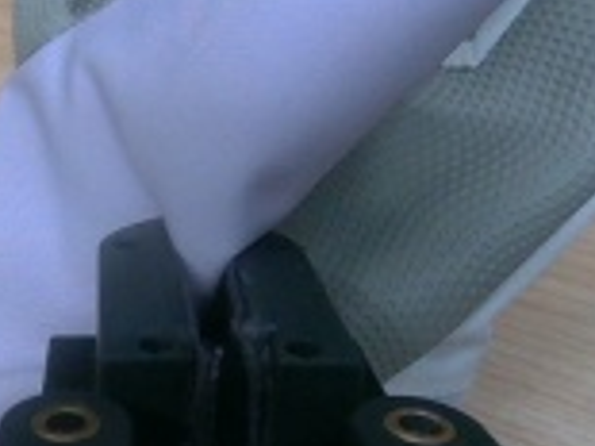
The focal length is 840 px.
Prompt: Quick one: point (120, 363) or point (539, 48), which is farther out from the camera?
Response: point (539, 48)

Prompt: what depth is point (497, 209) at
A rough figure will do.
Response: 10 cm

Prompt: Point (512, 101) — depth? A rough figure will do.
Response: 11 cm

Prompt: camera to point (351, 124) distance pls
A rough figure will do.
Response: 9 cm

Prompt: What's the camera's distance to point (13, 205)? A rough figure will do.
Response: 10 cm

